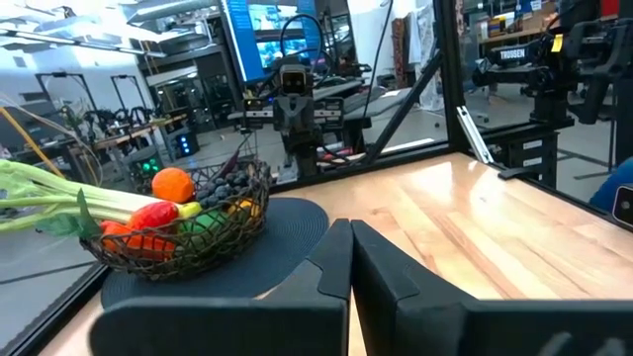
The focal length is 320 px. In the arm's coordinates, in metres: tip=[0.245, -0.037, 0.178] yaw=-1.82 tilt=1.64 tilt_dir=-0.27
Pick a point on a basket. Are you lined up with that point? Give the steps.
Basket: at (172, 251)
Where the gripper would land if it went straight down: below the picture
Gap right in the picture ≈ -0.233 m
Gap up in the picture ≈ 0.280 m
Picture right, in the arm's axes = (cos(yaw), sin(yaw)) = (cos(-1.82), sin(-1.82)) = (-0.247, -0.969)
Picture up, in the arm's axes = (-sin(yaw), cos(yaw)) = (0.969, -0.247)
Move = gap right · picture right + gap up · picture up = -0.233 · (-0.247, -0.969) + 0.280 · (0.969, -0.247) = (0.329, 0.157) m
Goal = tip + move = (0.245, -0.037) + (0.329, 0.157) = (0.574, 0.120) m
Distance to move = √(0.329² + 0.157²) = 0.365 m
Lined up (within 0.02 m)? 0.365 ≥ 0.02, so no
